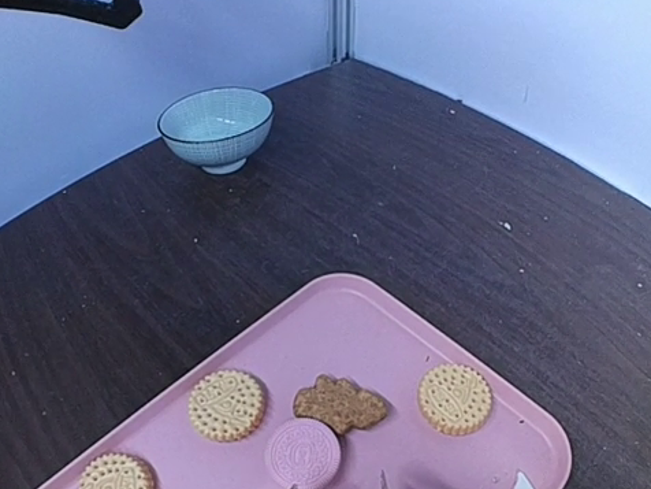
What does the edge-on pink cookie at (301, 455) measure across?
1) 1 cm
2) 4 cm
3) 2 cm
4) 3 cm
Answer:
2
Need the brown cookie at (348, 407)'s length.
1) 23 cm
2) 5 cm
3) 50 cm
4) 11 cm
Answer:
2
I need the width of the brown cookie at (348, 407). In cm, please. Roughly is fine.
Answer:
3 cm
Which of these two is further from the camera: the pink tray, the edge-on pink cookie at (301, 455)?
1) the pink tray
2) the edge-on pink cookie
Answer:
1
